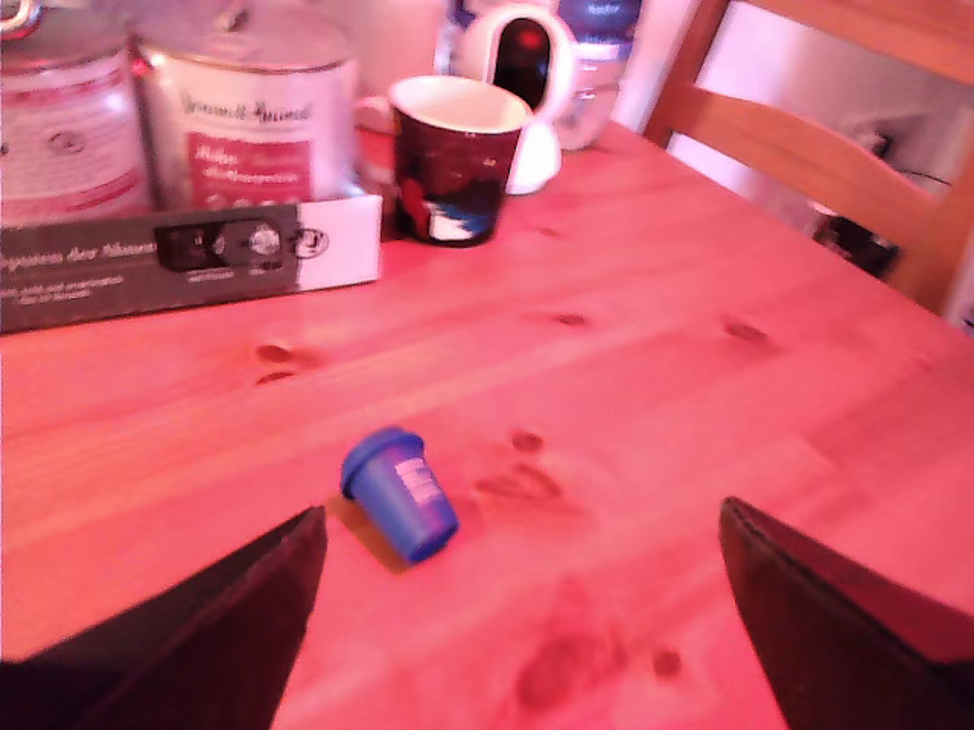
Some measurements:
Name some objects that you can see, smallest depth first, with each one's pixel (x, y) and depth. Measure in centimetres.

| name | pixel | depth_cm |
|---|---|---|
| small blue plastic cup | [388, 473] | 25.0 |
| metal food can | [72, 146] | 28.4 |
| metal food can | [245, 104] | 30.3 |
| grey cardboard tray | [85, 271] | 31.2 |
| dark mug | [457, 139] | 38.7 |
| white camera device | [527, 50] | 46.6 |
| wooden chair | [936, 37] | 53.0 |

